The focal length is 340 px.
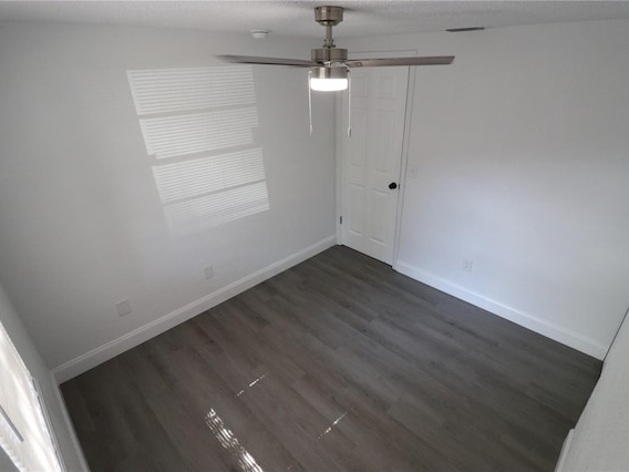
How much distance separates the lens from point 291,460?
1.99 m

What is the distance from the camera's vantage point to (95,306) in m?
2.59

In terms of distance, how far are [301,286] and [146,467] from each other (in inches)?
77.0

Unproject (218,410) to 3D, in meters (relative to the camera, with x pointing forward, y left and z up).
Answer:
(2.30, 0.64, -1.18)

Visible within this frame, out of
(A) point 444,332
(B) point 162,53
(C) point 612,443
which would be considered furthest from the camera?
(A) point 444,332

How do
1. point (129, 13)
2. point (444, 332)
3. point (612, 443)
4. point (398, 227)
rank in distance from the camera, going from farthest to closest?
point (398, 227) > point (444, 332) > point (129, 13) > point (612, 443)

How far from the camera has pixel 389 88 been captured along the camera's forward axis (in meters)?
3.17

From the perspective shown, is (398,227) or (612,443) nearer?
(612,443)

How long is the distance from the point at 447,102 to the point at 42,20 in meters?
2.74

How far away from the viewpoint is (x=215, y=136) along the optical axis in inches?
110

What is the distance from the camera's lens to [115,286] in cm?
264

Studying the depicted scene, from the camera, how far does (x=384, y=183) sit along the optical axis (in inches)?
140

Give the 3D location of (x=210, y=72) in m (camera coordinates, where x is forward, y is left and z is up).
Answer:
(2.63, 0.79, 1.26)

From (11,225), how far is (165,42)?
152 cm

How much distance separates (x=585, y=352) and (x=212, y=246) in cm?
321

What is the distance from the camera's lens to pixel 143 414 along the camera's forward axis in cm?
230

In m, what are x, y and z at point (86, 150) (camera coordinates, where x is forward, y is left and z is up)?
(2.25, 1.48, 0.56)

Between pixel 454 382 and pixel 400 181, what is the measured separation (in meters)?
1.89

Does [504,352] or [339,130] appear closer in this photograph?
[504,352]

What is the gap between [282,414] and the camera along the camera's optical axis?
2.26 metres

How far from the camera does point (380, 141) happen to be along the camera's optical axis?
11.2 feet

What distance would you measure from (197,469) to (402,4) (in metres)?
2.58

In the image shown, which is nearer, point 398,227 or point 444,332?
point 444,332
